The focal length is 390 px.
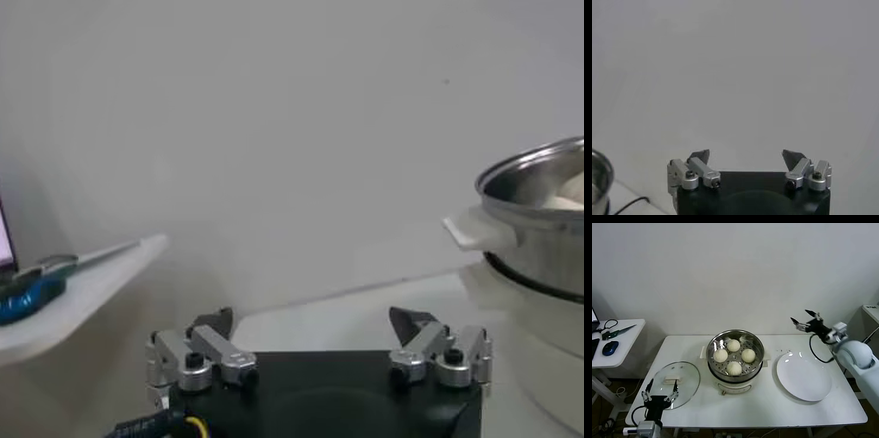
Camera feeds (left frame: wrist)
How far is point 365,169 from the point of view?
0.67 m

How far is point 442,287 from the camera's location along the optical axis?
0.66m

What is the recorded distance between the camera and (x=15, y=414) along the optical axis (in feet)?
2.94

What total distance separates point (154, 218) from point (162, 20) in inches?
13.42

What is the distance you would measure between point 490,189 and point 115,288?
446 mm

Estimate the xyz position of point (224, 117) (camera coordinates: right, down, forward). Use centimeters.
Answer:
(-11.6, -17.4, 67.2)

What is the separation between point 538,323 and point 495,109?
16.10 inches

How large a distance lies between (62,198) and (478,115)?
2.498ft

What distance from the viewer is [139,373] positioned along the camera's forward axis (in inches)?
32.68

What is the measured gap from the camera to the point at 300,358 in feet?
0.56

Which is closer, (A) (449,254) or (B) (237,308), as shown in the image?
(A) (449,254)

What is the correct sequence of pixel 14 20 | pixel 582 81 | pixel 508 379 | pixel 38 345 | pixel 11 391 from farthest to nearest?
pixel 11 391
pixel 14 20
pixel 582 81
pixel 508 379
pixel 38 345

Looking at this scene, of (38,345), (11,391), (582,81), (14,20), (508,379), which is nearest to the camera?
(38,345)

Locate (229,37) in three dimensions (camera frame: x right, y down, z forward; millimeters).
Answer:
(-102, -295, 636)

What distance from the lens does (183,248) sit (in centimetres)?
74.6

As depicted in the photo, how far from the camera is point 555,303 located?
29.9 cm

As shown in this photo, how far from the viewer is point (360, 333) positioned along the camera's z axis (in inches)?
23.33

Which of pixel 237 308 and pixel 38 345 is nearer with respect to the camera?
pixel 38 345

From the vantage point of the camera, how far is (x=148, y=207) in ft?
2.40

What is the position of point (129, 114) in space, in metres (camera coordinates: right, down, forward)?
(-0.288, -0.184, 0.689)

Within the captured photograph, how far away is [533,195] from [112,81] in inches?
26.25

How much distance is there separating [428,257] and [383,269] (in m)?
0.08
